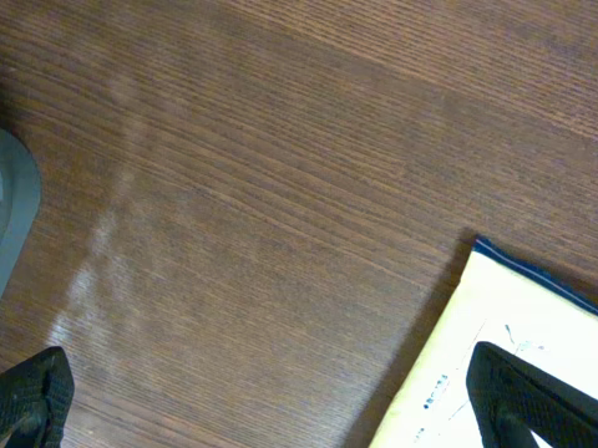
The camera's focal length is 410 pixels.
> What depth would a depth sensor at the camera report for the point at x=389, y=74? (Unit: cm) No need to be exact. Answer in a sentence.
It's roughly 22 cm from the lens.
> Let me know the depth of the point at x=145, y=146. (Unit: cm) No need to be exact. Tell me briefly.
Somewhere near 23 cm.
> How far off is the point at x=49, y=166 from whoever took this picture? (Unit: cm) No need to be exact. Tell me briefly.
Around 24 cm.
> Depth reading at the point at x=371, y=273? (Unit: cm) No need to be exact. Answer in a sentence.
I'd say 23 cm.
